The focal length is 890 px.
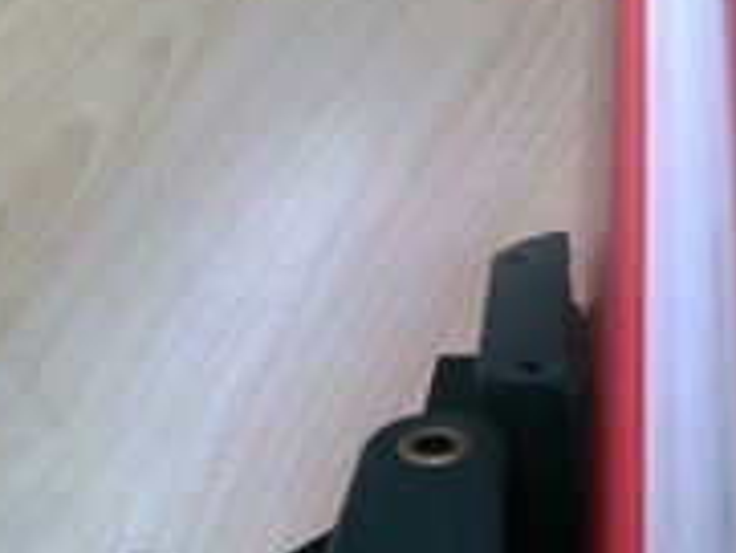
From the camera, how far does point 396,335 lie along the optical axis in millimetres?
311

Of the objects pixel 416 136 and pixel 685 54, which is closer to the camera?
pixel 685 54

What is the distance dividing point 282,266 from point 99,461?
0.280ft

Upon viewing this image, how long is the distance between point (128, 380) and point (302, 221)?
3.16 inches

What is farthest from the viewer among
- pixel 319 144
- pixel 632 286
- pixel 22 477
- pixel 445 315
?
pixel 319 144

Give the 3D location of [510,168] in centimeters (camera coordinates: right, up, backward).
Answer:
(5.7, 4.3, -34.9)

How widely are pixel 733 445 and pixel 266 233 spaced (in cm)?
26.8

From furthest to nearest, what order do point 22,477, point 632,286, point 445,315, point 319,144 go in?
point 319,144
point 445,315
point 22,477
point 632,286

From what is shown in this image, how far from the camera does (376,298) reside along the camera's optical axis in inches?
12.46

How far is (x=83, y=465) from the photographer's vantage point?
28.2cm

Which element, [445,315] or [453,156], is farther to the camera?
[453,156]

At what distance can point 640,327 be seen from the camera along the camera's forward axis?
6.9 centimetres

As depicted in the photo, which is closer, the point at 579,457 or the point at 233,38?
the point at 579,457

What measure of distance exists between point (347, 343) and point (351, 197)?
5.9 centimetres

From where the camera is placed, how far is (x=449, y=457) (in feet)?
0.245

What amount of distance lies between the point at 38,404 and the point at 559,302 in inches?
9.00

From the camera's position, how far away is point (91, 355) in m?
0.298

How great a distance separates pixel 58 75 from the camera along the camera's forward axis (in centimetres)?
34.7

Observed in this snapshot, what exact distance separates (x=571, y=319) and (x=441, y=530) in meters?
0.038

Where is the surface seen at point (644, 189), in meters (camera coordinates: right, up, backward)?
(0.024, 0.008, -0.073)

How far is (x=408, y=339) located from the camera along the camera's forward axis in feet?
1.019

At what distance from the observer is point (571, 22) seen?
1.280ft

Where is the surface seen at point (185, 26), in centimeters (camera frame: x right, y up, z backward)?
(-6.8, 9.7, -36.3)
